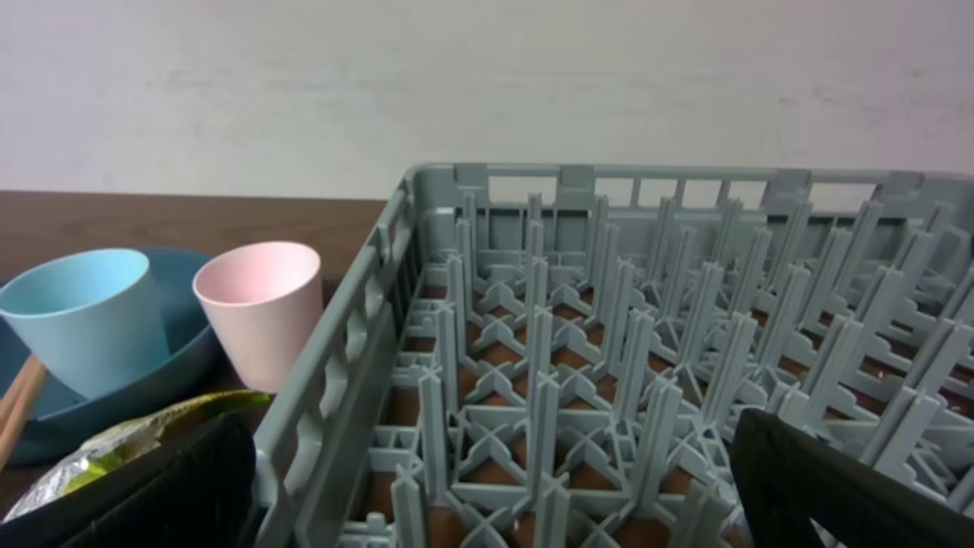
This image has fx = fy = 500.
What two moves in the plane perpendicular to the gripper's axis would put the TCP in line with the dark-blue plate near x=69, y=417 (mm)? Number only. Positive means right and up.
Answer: (-220, -107)
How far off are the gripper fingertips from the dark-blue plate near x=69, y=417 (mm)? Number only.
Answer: 277
